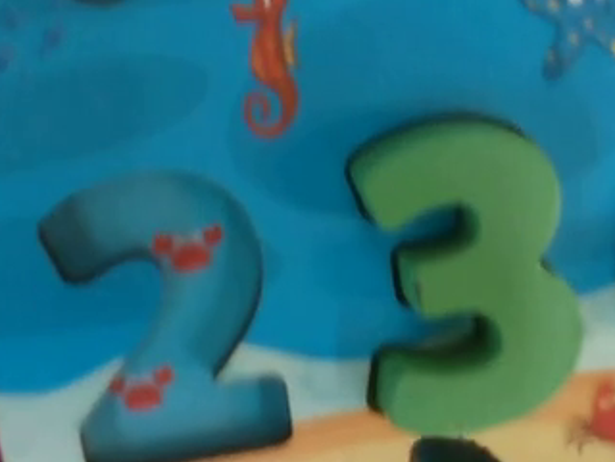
The Euclidean distance from the surface at (135,176) to the surface at (143,239) measures 0.8 cm.
From the lens, the surface at (143,239) is about 14.6 cm away.
The 3D distance between the surface at (77,337) and the surface at (79,43) comes to 3.7 cm.
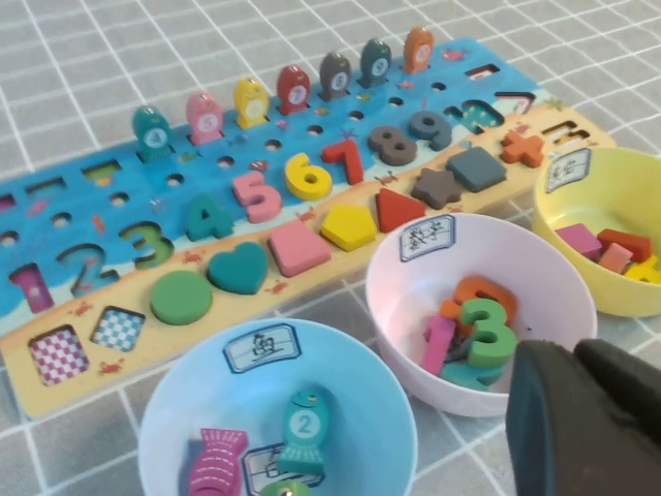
The Euclidean distance from the surface at (476,299) to the surface at (392,450) measures 10.9 cm.
From the lens, the surface at (392,450) is about 28.5 cm away.
The 3D distance between the surface at (269,97) and the surface at (374,94) comes to 8.5 cm.
